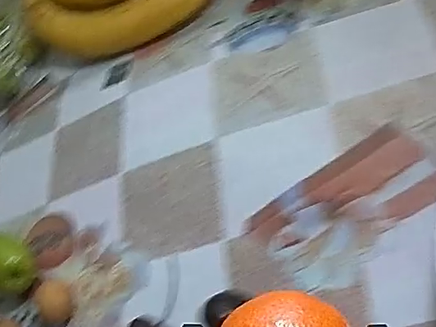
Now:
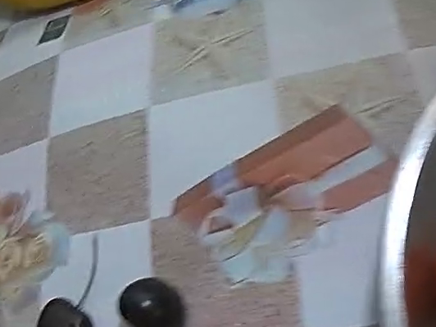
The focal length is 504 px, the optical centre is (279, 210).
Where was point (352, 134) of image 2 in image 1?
[406, 148]
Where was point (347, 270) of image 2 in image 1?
[410, 271]
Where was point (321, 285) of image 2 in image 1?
[387, 287]
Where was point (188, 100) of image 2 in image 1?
[251, 130]
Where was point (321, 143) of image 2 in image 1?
[378, 158]
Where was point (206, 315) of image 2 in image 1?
hidden
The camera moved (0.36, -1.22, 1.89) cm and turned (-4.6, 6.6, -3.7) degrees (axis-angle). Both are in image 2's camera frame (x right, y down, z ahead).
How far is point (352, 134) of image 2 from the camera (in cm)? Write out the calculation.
Match in image 1: (406, 148)
Lens distortion: small
Without the rotation = (406, 148) rotated by (4.6, -6.6, 3.7) degrees = (352, 115)
Parallax in y = 115 - 134 = -19 px
Pixels from centre = 115 - 210 = -95 px
Depth = (focal length * move down - pixels from centre * move ahead) / parallax = (504 * (-1.22) - (-95) * 1.89) / (-19) = (-614.88 - (-179.55)) / (-19) = -435.33 / (-19) = 22.9 cm
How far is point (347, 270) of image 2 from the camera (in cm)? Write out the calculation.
Match in image 1: (410, 271)
Lens distortion: small
Without the rotation = (410, 271) rotated by (4.6, -6.6, 3.7) degrees = (346, 236)
Parallax in y = 236 - 270 = -34 px
Pixels from centre = 236 - 210 = 26 px
Depth = (focal length * move down - pixels from centre * move ahead) / parallax = (504 * (-1.22) - 26 * 1.89) / (-34) = (-614.88 - 49.14) / (-34) = -664.02 / (-34) = 19.5 cm
